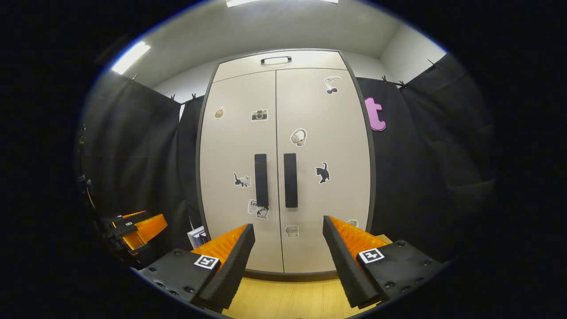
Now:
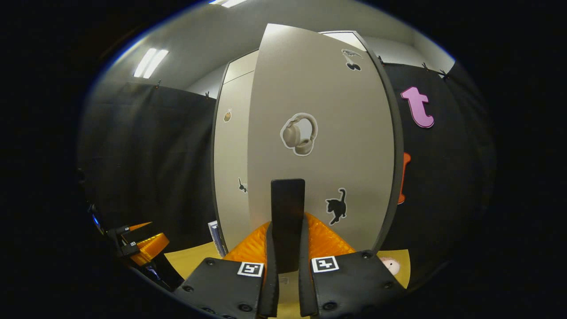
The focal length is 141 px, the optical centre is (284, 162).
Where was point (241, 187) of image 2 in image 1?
[237, 182]
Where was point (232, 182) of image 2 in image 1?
[224, 177]
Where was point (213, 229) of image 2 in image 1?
[195, 238]
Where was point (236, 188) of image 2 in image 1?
[229, 184]
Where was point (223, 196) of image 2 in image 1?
[211, 195]
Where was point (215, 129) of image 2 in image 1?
[202, 125]
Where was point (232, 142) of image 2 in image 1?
[225, 137]
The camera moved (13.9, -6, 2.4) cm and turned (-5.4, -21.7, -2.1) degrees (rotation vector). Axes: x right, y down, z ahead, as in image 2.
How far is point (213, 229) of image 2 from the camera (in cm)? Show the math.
In image 1: (195, 238)
Lens distortion: too large to triangulate
Estimated depth ≈ 56.0 cm
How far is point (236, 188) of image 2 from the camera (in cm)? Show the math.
In image 1: (229, 184)
Lens distortion: small
Corrected for the turn = (229, 184) rotated by (5.4, 21.7, 2.1) degrees = (285, 168)
Disparity in x = 285 − 236 = 49 px
Pixels from centre = 285 − 284 = 1 px
Depth = (focal length × move right − pixels from centre × move ahead) / disparity = (141 × 13.9 − 1 × 2.4) / 49 = (1959.9 − 2.4) / 49 = 1957.5 / 49 = 39.9 cm
